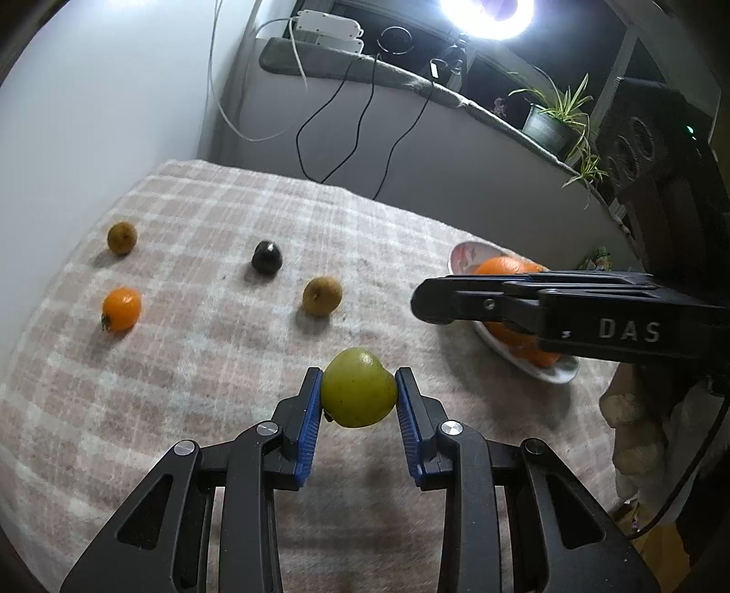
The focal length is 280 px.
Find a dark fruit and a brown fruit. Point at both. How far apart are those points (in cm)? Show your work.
Dark fruit: at (267, 258), depth ≈ 19.4 cm
Brown fruit: at (321, 295), depth ≈ 18.4 cm
Gap across the image ≈ 5.0 cm
Depth gap = 19.4 − 18.4 = 1.0 cm
Straight-line distance = √(gap across the image² + depth gap²) = √(5.0² + 1.0²) = 5.1 cm
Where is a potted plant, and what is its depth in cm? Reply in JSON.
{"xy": [554, 122], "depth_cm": 49.7}
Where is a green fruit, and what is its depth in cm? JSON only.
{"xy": [358, 388], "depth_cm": 10.0}
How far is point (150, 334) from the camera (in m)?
0.134
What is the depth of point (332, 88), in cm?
42.2
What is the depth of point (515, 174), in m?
0.575
